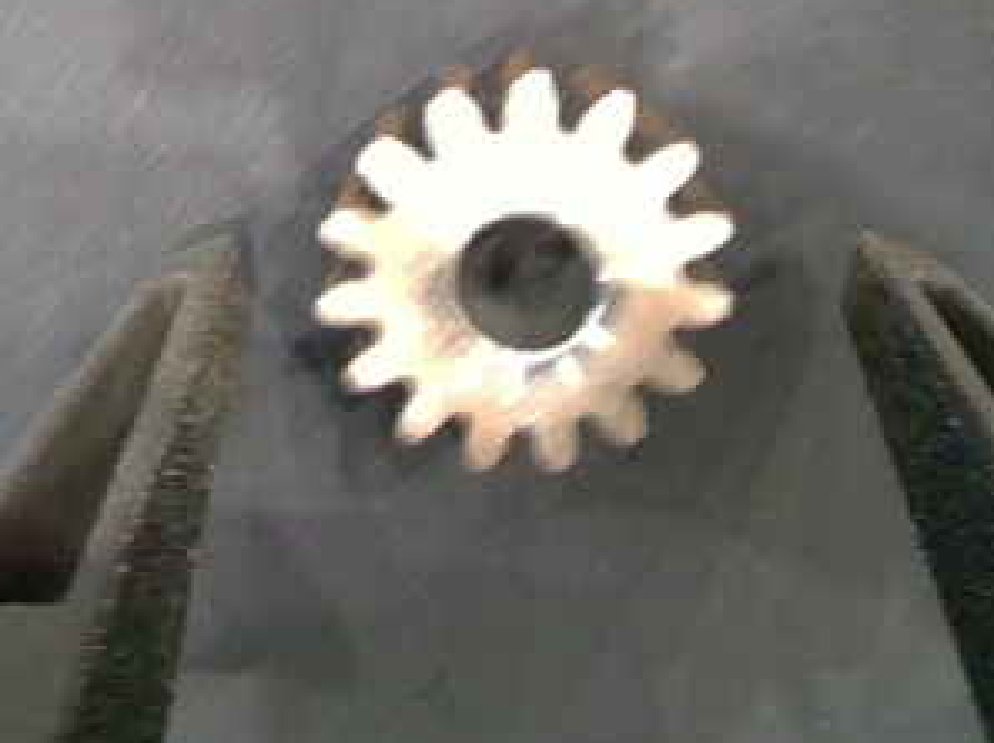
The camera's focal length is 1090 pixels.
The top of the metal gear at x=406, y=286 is 25 mm above the table.
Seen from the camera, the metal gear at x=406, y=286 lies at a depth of 111 mm.
